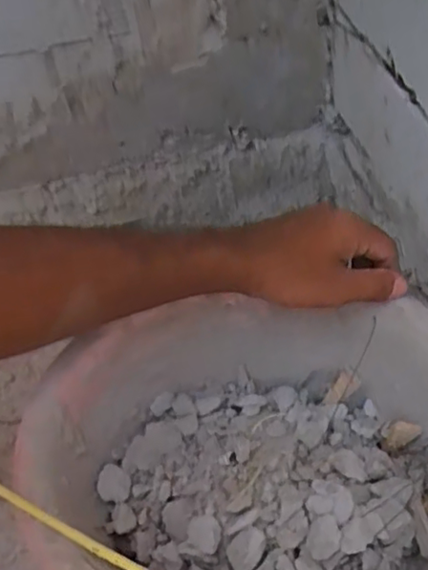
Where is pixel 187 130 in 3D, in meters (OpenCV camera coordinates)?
(-0.030, -0.179, 0.772)

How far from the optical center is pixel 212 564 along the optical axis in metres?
0.372

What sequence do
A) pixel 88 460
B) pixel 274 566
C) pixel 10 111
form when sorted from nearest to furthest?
pixel 274 566
pixel 88 460
pixel 10 111

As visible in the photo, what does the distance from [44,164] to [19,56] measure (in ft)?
0.375

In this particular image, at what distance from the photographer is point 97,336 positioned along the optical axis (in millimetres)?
447

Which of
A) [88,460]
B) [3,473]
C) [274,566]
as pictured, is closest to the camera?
[274,566]

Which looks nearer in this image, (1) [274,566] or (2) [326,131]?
(1) [274,566]

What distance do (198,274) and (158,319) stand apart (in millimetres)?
89

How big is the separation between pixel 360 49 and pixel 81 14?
0.953ft

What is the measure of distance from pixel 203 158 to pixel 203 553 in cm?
53.3

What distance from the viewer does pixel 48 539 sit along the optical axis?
0.334 meters

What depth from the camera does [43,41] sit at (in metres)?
0.671

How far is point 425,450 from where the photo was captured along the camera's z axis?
0.428 meters

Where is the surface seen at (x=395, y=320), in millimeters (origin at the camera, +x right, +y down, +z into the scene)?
(129, 26, 447)

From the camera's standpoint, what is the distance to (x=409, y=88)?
0.563 m

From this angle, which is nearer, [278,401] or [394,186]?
[278,401]

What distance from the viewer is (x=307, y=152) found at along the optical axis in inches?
32.73

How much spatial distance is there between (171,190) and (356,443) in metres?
0.441

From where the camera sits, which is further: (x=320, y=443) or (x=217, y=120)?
(x=217, y=120)

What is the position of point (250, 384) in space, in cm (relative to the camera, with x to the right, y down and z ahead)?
(3.0, 8.2, 51.6)

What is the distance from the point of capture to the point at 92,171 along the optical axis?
77.1 centimetres

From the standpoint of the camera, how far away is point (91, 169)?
2.525 ft

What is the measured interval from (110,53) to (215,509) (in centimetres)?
50.9
